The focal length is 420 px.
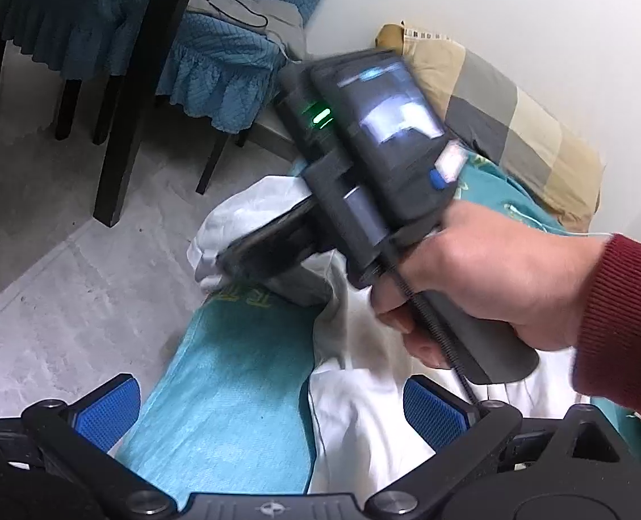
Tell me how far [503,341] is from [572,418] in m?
0.138

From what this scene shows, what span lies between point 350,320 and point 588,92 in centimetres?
130.1

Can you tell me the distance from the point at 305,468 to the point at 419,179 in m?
0.162

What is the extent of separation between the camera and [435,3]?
105.3 centimetres

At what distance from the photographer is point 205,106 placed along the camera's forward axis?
90.1cm

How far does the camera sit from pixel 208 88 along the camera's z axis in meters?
0.877

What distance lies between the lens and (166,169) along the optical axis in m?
1.032

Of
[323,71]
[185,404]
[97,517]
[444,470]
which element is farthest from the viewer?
[185,404]

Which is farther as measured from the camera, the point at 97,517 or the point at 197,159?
the point at 197,159

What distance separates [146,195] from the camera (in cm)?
92.6

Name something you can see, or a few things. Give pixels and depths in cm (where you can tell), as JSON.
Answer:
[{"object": "teal blanket", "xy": [235, 393], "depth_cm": 23.8}, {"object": "checked pillow", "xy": [513, 121], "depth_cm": 95.9}, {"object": "dark table leg", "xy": [155, 70], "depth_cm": 62.7}, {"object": "white garment", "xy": [360, 422]}]

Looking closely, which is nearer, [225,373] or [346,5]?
[225,373]

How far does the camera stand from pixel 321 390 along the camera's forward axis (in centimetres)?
23.4

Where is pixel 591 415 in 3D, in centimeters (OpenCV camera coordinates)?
(6.9, 3.7, 8.4)

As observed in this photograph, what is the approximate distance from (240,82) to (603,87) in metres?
1.119

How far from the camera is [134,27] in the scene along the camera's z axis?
777 mm

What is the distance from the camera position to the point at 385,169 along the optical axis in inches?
7.17

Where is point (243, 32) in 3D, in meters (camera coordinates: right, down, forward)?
(-0.149, -0.483, 0.795)
